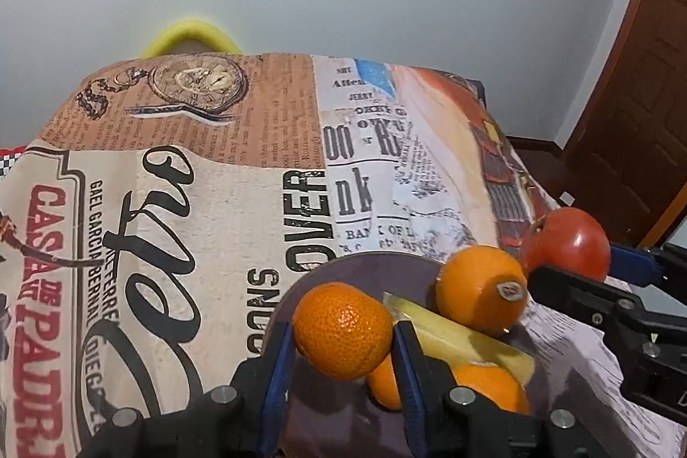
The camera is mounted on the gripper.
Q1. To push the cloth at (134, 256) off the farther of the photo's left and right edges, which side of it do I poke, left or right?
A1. left

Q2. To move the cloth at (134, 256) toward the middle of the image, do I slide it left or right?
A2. right

